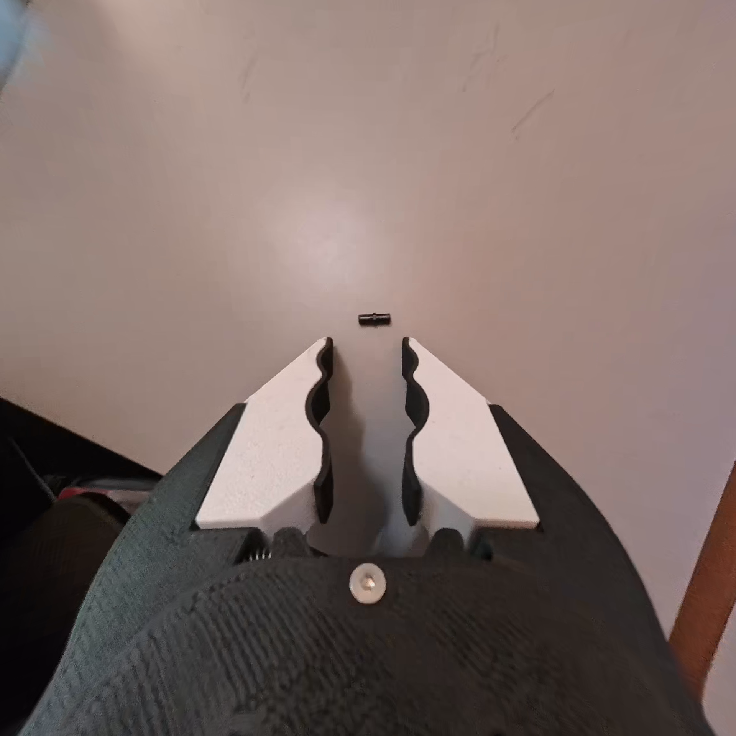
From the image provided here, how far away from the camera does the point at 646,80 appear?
158mm

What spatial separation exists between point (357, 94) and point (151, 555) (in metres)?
0.214

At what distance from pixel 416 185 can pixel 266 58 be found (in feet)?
0.359

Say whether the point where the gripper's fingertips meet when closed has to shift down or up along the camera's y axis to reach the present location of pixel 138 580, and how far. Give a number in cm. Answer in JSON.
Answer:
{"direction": "down", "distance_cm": 5.1}

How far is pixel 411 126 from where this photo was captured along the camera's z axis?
0.535 feet

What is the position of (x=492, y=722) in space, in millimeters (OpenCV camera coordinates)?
(15, 43, 37)

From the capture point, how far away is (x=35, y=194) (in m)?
0.170

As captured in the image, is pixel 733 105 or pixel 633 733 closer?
pixel 633 733

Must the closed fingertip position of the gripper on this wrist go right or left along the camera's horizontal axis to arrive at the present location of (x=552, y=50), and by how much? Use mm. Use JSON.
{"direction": "right", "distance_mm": 96}

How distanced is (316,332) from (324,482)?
100 millimetres

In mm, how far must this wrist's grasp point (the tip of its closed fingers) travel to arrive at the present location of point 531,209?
107

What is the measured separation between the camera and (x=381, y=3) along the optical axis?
0.168m

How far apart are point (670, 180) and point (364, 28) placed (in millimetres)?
178

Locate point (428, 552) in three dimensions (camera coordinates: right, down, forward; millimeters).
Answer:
(11, 34, 57)

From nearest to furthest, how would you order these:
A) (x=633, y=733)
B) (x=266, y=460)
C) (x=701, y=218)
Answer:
(x=633, y=733)
(x=266, y=460)
(x=701, y=218)

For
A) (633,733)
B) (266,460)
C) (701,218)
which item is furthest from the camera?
(701,218)

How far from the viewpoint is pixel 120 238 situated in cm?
16.7

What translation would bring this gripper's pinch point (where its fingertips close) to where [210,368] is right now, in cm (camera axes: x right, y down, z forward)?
(-8.2, 1.5, 0.8)

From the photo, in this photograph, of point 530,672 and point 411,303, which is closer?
point 530,672

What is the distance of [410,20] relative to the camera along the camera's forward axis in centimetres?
16.6

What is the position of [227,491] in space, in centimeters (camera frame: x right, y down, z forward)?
(-3.1, 2.7, 6.8)

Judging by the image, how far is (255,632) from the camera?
44mm

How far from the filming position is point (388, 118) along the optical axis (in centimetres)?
16.4

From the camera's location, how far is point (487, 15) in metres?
0.164

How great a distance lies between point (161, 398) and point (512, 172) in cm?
21.6
